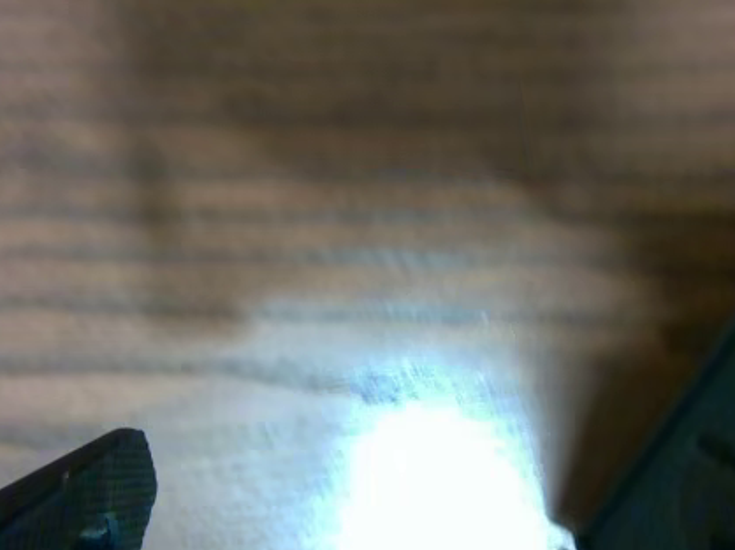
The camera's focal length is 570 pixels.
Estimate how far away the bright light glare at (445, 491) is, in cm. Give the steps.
Actual size ≈ 5.1 cm
Edges: (349, 491), (537, 491)
Size in pixels = 537 - 349 = 188 px
Distance = focal length · actual size / size in pixels = 570 · 5.1 / 188 = 15.5 cm
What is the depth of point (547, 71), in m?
0.134
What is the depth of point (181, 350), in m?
0.140
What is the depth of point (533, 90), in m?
0.135
